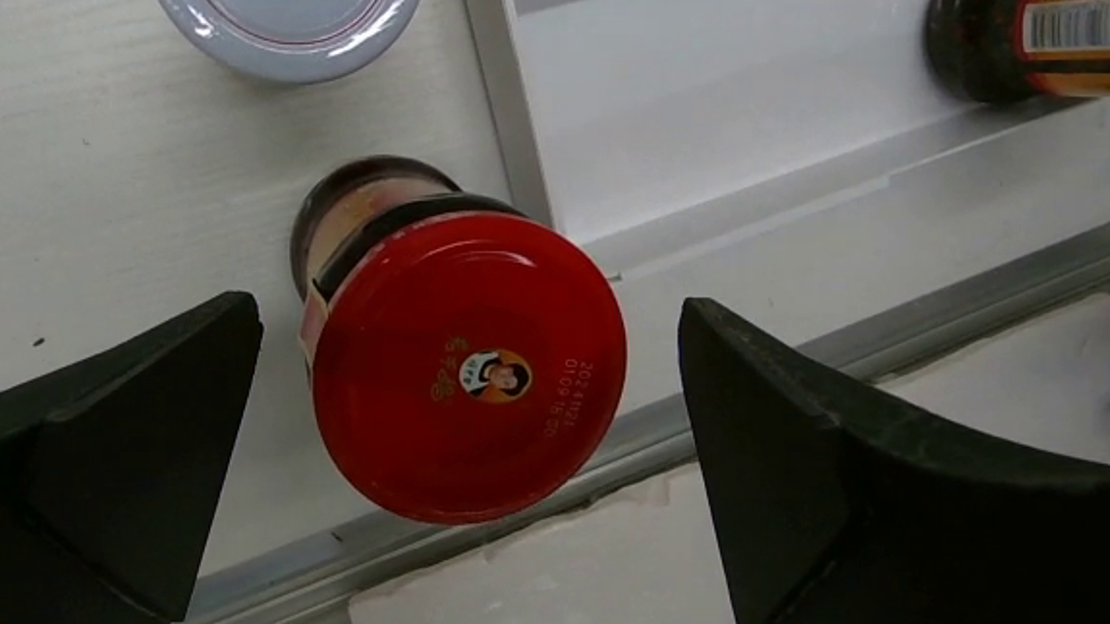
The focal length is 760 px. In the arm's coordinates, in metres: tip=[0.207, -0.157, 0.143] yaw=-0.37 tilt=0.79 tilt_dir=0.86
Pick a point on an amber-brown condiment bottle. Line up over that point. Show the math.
Amber-brown condiment bottle: pixel (1027, 18)
Spot straight below the gripper: (464, 312)
Gap right in the image ≈ 0.240 m
Gap up in the image ≈ 0.075 m
Image right, in the arm's axes = (cos(yaw), sin(yaw)) = (cos(-0.37), sin(-0.37)) = (0.932, -0.362)
Image up, in the arm's axes = (-sin(yaw), cos(yaw)) = (0.362, 0.932)
Move = gap right * image right + gap up * image up = 0.240 * (0.932, -0.362) + 0.075 * (0.362, 0.932) = (0.251, -0.017) m
Target = tip + move = (0.207, -0.157) + (0.251, -0.017) = (0.458, -0.174) m
Length of the move = sqrt(0.251^2 + (-0.017)^2) = 0.252 m
Already lined up (within 0.02 m)? 0.252 >= 0.02, so no
